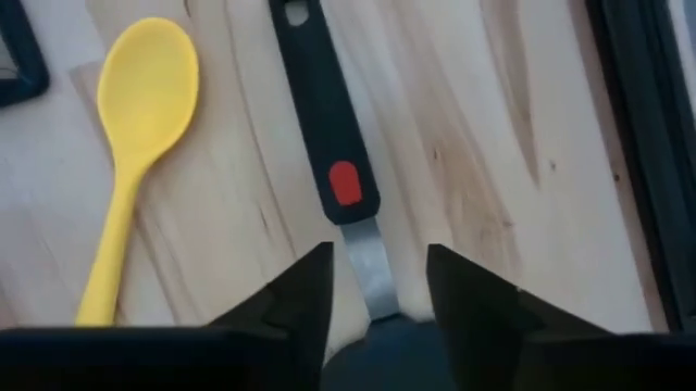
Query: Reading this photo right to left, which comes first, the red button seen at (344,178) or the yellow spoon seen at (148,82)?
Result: the red button
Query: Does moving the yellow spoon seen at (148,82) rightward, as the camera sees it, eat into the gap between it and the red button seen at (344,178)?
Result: yes
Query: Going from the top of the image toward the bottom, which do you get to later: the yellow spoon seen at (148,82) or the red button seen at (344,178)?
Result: the red button
